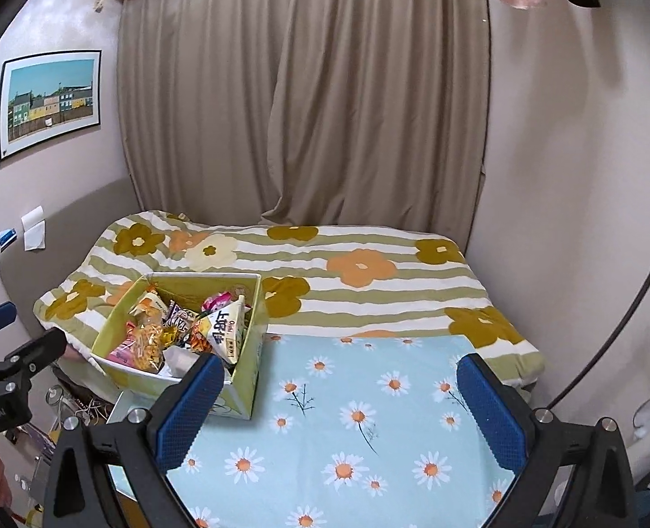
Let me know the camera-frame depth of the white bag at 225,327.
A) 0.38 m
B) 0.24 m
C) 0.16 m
A
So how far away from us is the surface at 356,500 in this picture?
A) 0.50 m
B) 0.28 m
B
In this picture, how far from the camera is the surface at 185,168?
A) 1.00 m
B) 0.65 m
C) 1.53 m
C
